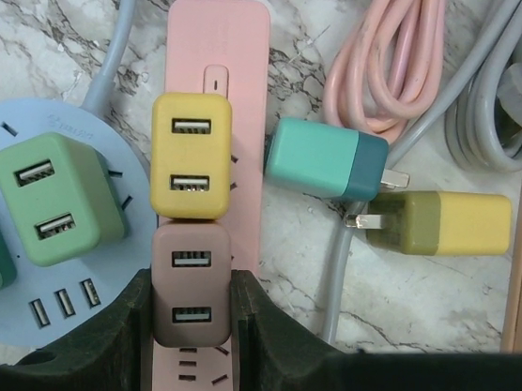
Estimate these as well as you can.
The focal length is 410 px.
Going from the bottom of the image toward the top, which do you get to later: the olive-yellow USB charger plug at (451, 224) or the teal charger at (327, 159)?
the teal charger
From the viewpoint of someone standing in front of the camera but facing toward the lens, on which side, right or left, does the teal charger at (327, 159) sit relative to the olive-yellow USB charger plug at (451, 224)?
right
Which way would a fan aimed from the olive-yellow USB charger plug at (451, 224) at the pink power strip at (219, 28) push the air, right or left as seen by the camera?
left
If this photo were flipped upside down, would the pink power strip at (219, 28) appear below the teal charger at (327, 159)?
yes
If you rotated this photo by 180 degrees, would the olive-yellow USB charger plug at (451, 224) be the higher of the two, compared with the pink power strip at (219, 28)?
yes
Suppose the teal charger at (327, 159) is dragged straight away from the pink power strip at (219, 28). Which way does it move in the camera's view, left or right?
right
